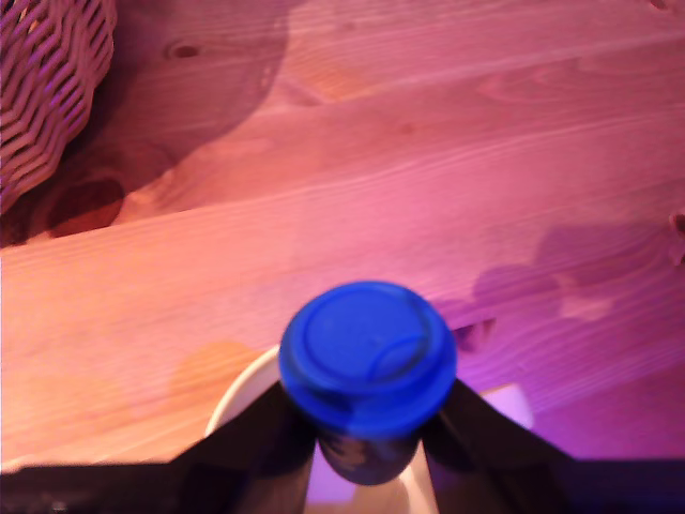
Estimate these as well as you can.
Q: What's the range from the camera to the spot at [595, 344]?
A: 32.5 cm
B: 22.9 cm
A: B
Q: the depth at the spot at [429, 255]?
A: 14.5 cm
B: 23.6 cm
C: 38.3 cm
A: B
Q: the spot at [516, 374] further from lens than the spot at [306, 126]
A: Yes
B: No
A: B
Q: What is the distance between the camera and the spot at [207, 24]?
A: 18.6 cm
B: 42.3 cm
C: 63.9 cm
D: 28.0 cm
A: D
